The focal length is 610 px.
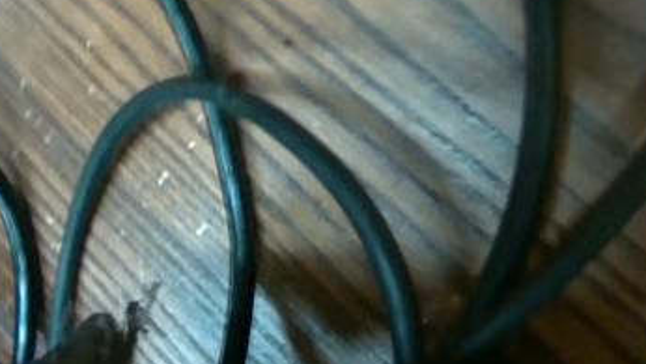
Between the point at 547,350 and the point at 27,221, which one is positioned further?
the point at 27,221

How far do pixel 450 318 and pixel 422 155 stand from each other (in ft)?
0.089

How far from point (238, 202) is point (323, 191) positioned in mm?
17

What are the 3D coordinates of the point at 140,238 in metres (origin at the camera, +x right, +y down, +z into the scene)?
(-0.038, 0.011, 0.125)

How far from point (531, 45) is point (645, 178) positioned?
24 mm

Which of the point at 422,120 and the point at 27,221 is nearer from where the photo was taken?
the point at 422,120

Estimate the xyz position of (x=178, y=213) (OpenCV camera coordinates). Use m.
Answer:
(-0.029, 0.006, 0.120)

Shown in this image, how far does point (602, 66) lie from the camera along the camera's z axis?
0.087m

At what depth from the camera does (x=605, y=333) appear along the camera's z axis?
9.4 centimetres

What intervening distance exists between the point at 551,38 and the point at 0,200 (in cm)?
12.1

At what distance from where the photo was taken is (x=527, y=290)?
9.5 cm

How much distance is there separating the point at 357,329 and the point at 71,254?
0.065 m

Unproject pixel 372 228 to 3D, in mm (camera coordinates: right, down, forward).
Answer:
(8, 8, 103)

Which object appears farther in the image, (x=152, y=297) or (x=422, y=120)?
(x=152, y=297)

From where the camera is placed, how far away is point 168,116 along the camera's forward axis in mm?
117

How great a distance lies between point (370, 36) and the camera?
99 mm

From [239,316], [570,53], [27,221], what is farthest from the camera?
[27,221]

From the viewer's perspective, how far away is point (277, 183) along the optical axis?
11.0 cm

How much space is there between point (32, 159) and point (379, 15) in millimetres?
85

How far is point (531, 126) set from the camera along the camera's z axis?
91 millimetres

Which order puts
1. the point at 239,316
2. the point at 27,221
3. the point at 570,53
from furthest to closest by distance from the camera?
the point at 27,221, the point at 239,316, the point at 570,53

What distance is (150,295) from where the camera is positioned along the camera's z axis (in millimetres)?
127

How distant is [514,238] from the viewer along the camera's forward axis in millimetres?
95
